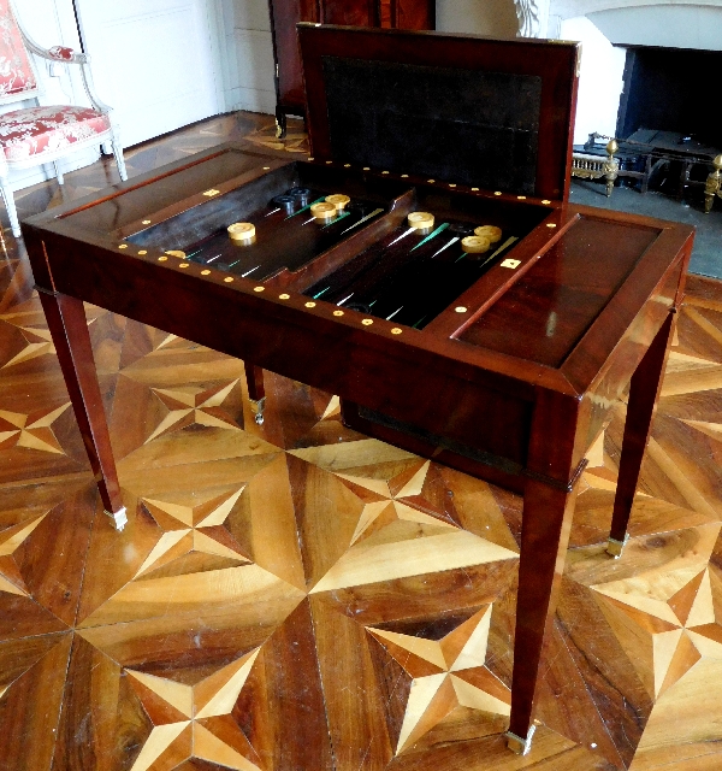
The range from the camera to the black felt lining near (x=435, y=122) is 2669 mm.
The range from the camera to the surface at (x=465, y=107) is 2609 mm.
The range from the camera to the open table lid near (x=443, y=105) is 2637 mm.
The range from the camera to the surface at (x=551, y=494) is 2106 mm.
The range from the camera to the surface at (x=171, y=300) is 2416 mm.
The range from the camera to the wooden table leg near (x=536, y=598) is 2253 mm.
